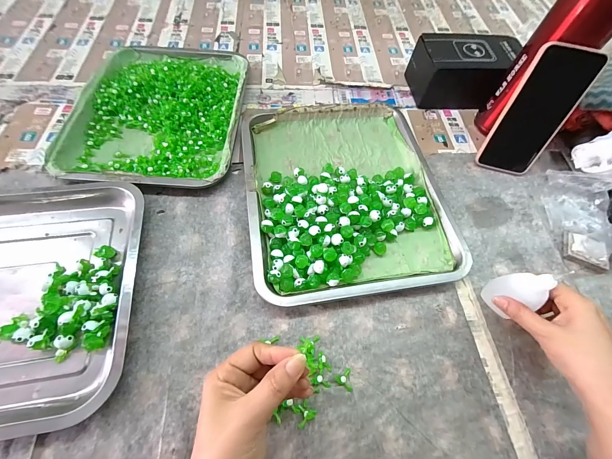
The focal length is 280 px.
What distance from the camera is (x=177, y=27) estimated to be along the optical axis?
1.842ft

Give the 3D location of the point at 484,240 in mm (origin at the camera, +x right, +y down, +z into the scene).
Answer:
(239, 14, 370)

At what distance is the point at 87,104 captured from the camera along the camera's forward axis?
0.419 metres

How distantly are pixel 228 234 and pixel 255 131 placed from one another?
179 mm

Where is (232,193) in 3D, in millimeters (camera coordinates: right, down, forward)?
(-101, -50, 380)

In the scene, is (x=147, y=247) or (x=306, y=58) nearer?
(x=147, y=247)

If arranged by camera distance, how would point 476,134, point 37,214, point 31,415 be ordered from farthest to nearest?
point 476,134 > point 37,214 > point 31,415

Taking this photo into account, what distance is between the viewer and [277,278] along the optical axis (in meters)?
0.308

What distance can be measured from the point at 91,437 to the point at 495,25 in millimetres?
1000

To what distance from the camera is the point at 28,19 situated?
0.538 meters

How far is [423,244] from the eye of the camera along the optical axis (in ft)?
1.180

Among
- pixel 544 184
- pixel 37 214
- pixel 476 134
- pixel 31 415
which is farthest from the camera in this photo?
pixel 476 134

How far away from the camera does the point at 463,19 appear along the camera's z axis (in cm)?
64.4

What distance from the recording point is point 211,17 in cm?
58.5

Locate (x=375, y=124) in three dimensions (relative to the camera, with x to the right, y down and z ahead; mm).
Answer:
(116, -176, 461)

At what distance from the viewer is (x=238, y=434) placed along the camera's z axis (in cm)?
18.4

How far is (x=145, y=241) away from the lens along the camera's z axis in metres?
0.339

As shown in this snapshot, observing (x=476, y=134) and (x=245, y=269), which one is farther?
(x=476, y=134)

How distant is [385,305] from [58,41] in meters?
0.733

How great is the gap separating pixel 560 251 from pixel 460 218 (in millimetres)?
131

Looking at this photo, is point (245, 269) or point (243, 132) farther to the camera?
point (243, 132)

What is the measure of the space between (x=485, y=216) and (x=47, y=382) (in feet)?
1.769

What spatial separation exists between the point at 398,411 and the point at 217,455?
0.581 ft
